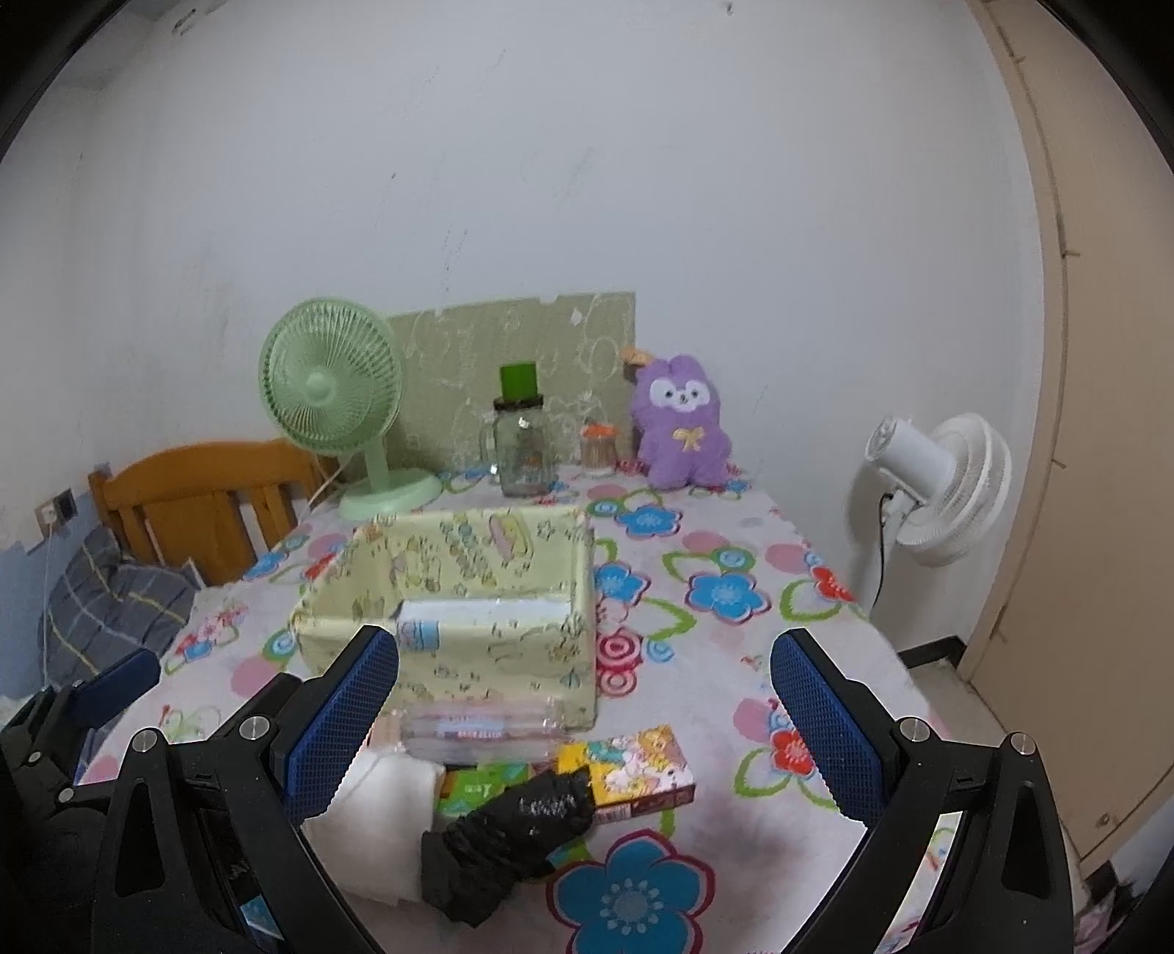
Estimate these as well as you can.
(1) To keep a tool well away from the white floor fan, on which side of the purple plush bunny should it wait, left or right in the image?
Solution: Left.
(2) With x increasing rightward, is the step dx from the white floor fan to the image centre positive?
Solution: No.
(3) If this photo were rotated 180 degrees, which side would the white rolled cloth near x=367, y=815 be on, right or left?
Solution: Right.
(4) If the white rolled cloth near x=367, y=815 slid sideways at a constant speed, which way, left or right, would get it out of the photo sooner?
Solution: Left.
